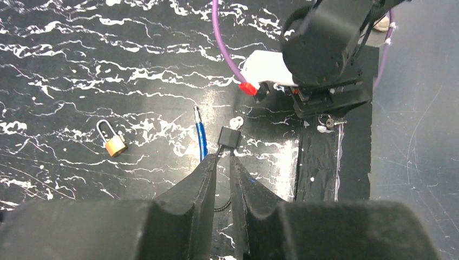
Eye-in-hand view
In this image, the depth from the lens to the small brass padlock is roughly forty-one centimetres.
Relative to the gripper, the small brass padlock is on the left.
